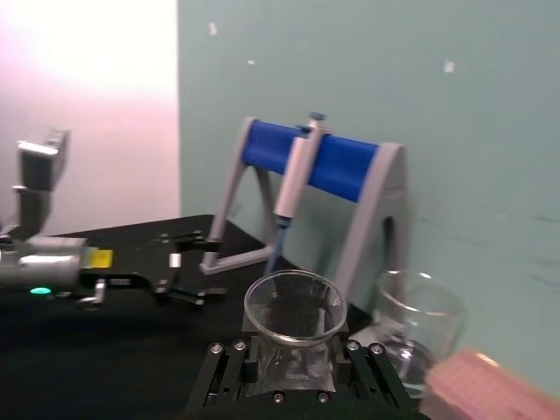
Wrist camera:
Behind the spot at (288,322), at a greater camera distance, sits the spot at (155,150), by 33.7 in.
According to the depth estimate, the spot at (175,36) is 37.9 in from the camera.
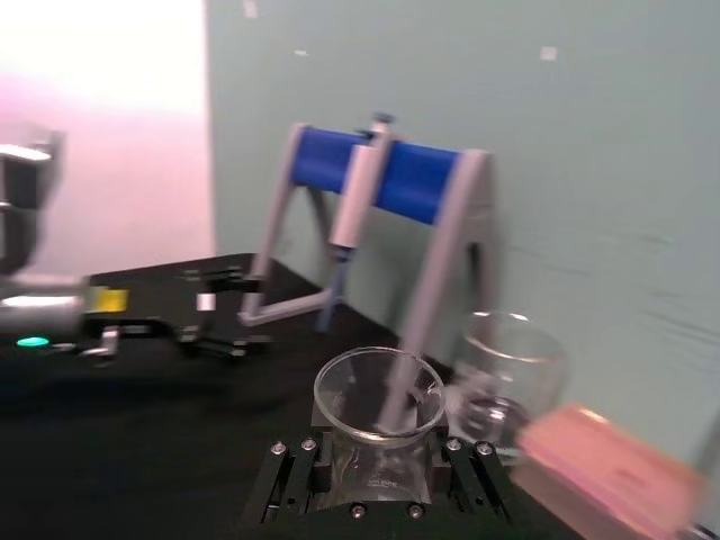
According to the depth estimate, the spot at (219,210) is 42.2 in from the camera.
